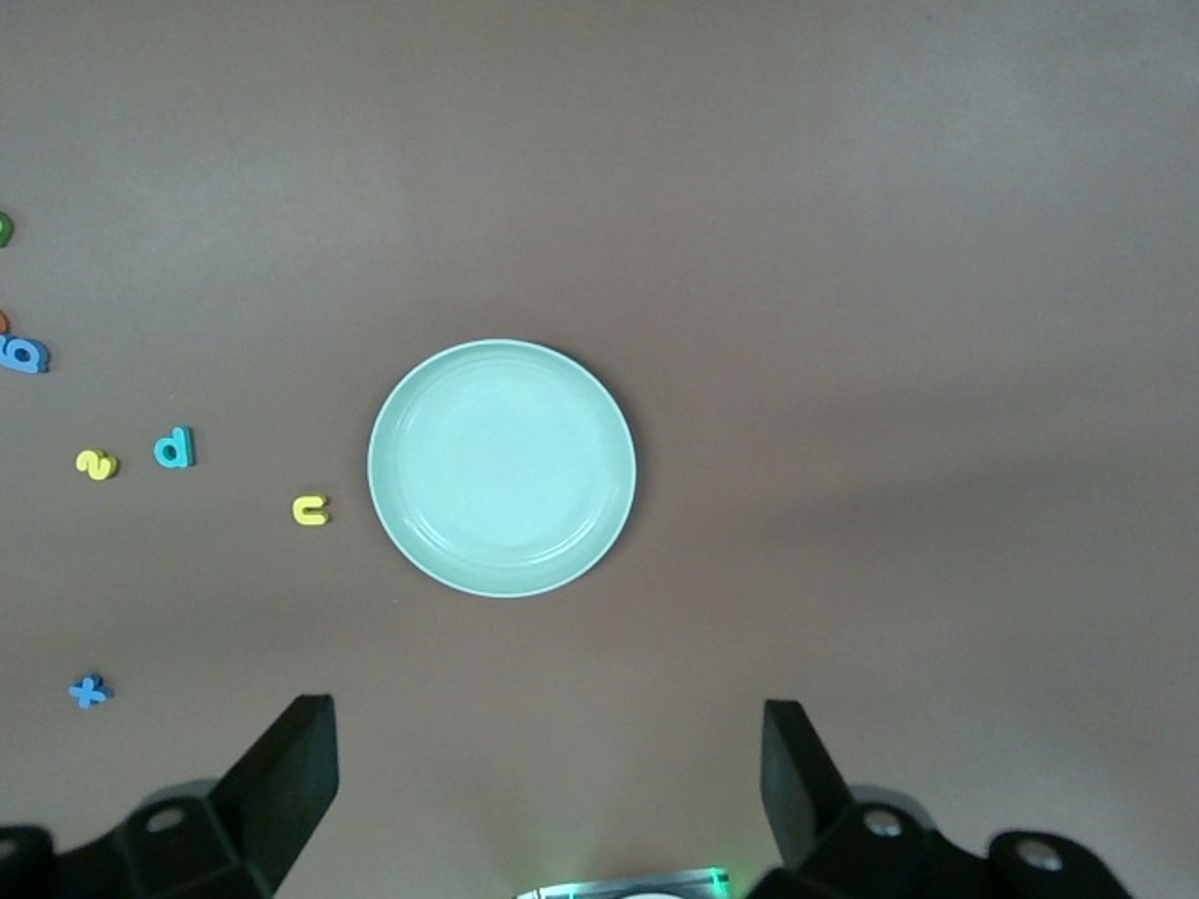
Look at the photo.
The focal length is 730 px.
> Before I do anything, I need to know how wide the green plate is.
About 198 mm.
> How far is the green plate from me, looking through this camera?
About 560 mm.
